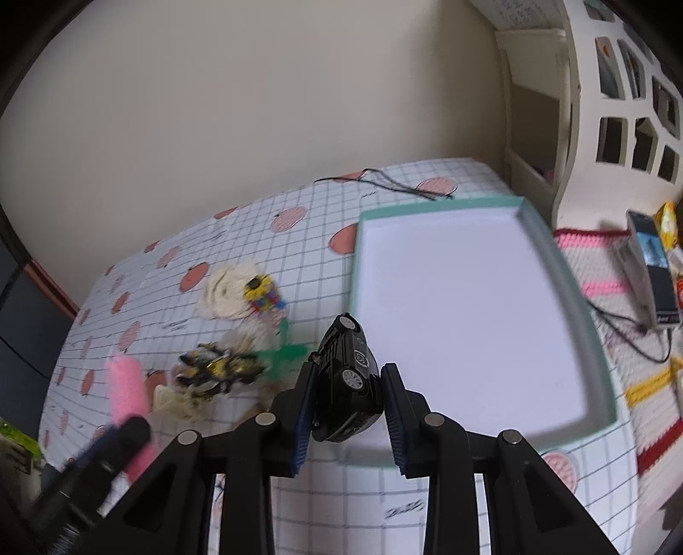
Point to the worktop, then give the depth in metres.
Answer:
(324, 507), 0.159 metres

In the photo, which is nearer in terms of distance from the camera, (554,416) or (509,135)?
(554,416)

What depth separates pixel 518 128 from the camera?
1.265 feet

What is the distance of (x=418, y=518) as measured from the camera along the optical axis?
0.455 feet

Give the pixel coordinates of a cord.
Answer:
(384,181)

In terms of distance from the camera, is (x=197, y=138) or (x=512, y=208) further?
(x=197, y=138)

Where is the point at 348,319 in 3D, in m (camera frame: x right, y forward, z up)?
(0.002, 0.138, -0.011)

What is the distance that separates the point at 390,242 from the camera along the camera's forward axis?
0.319 meters

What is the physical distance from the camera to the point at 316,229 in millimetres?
390

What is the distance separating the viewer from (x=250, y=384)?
246 millimetres

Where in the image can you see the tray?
(597, 349)

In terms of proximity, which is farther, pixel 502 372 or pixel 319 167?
pixel 319 167

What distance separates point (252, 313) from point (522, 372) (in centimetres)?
28.0

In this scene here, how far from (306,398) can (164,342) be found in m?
0.341

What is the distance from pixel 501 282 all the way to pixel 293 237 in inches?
11.71

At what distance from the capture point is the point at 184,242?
50.2cm

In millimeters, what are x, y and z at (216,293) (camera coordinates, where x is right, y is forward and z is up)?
(-165, 309, 6)

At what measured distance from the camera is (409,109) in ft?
1.344

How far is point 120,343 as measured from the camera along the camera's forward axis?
1.140ft

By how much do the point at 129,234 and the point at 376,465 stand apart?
2.977ft
